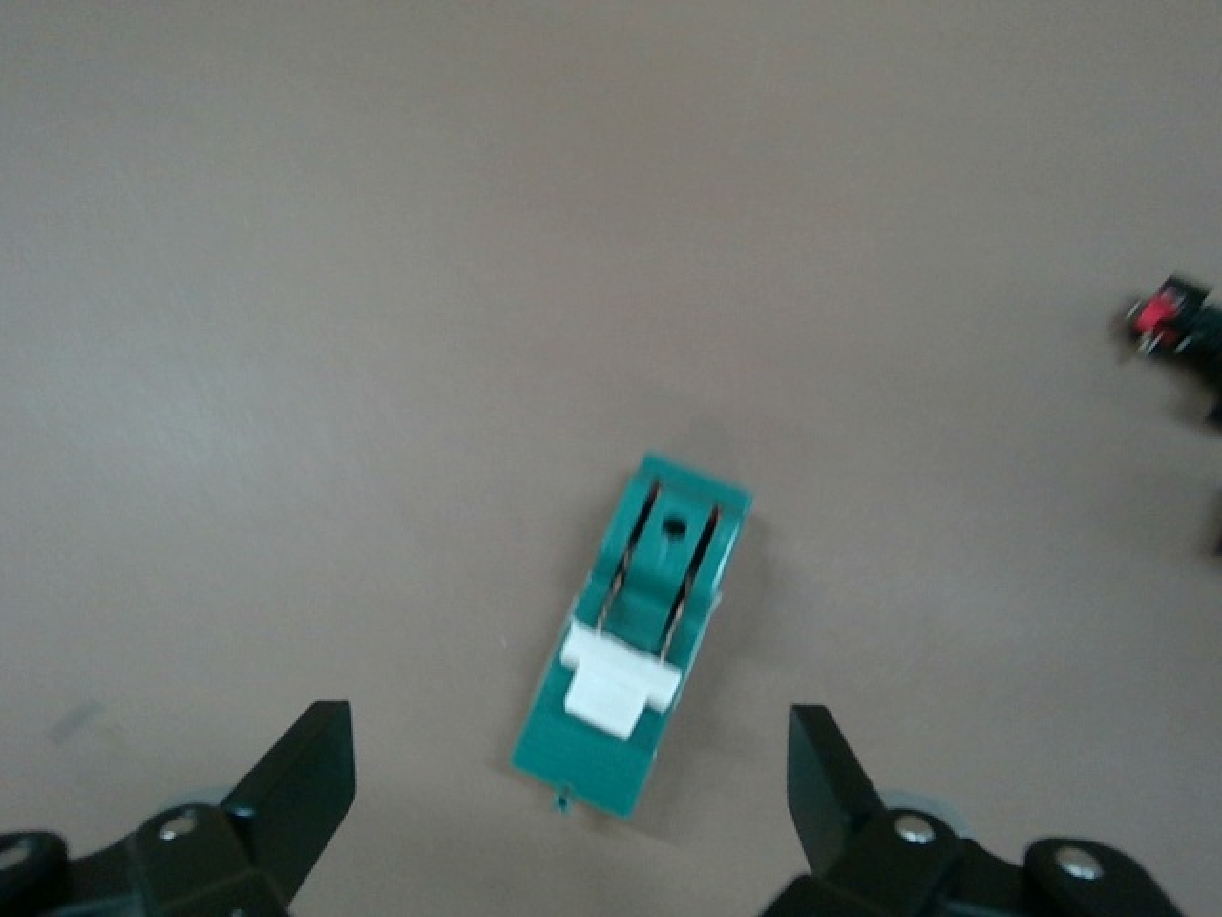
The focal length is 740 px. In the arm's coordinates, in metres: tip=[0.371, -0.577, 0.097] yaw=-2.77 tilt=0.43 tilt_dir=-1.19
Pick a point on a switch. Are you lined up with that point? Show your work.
Switch: at (638, 606)
Spot straight below the gripper: (588, 740)
Error right in the picture: about 0.017 m
Error up in the picture: about 0.042 m
Picture right, in the arm's axes = (cos(yaw), sin(yaw)) = (cos(-2.77), sin(-2.77)) = (-0.932, -0.363)
Picture up, in the arm's axes = (-sin(yaw), cos(yaw)) = (0.363, -0.932)
Move = error right * picture right + error up * picture up = 0.017 * (-0.932, -0.363) + 0.042 * (0.363, -0.932) = (-0.001, -0.045) m
Goal = tip + move = (0.371, -0.577) + (-0.001, -0.045) = (0.370, -0.622) m
Distance to move = sqrt((-0.001)^2 + (-0.045)^2) = 0.045 m
Lined up (within 0.02 m)? 0.045 >= 0.02, so no
